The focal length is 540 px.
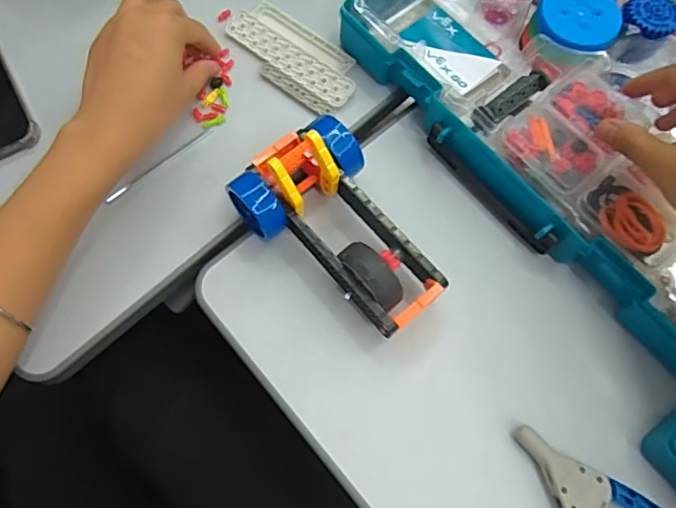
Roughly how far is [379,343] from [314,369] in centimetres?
4.7

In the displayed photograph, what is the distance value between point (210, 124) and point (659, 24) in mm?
351

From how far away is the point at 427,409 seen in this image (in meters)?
0.364

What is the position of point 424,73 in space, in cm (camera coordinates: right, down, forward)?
(6.3, -13.3, 39.9)

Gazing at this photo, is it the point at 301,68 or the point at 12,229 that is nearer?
the point at 12,229

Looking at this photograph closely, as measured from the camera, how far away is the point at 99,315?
37.2 cm

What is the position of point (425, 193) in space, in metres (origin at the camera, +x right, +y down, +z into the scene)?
(0.066, -0.046, 0.415)

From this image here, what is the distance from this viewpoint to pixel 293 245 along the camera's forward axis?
39.0 cm

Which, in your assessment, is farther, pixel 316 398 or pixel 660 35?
pixel 660 35

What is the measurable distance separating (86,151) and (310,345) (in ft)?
0.636

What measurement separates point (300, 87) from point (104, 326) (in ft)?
0.775

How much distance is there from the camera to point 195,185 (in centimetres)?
40.8

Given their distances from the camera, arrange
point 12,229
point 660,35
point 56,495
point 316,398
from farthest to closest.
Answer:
1. point 56,495
2. point 660,35
3. point 316,398
4. point 12,229

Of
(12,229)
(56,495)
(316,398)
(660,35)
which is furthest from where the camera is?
(56,495)

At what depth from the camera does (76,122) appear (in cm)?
33.4

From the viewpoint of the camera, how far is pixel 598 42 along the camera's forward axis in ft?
1.346

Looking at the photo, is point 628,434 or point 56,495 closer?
point 628,434

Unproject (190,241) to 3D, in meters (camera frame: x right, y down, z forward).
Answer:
(-0.111, -0.009, 0.397)

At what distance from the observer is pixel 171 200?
40.4 centimetres

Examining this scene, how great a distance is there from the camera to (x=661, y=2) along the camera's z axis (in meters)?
0.423

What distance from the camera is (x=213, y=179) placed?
410 millimetres

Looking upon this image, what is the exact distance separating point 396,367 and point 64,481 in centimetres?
33.1

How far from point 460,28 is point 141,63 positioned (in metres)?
0.259
